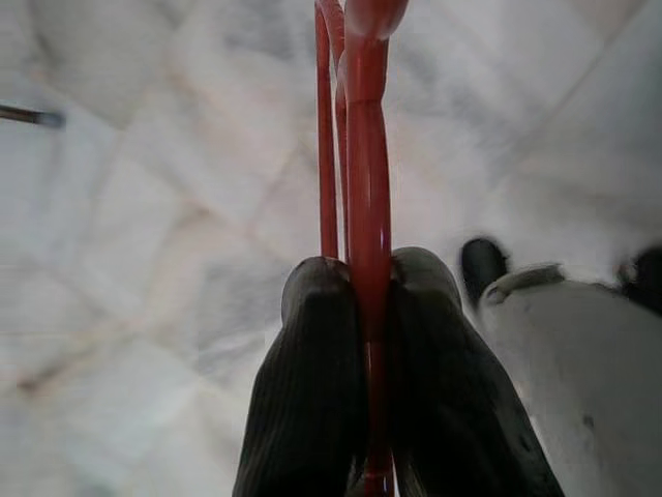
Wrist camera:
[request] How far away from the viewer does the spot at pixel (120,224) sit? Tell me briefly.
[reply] Roughly 79.7 centimetres from the viewpoint.
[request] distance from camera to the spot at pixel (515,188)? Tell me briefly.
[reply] Its depth is about 59.2 centimetres.
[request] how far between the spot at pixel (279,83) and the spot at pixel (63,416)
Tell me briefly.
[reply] Best guess: 79.0 centimetres.
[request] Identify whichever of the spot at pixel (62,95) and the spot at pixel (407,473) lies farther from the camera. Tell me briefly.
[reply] The more distant is the spot at pixel (62,95).
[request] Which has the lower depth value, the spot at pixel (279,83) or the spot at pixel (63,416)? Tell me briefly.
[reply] The spot at pixel (279,83) sits closer.
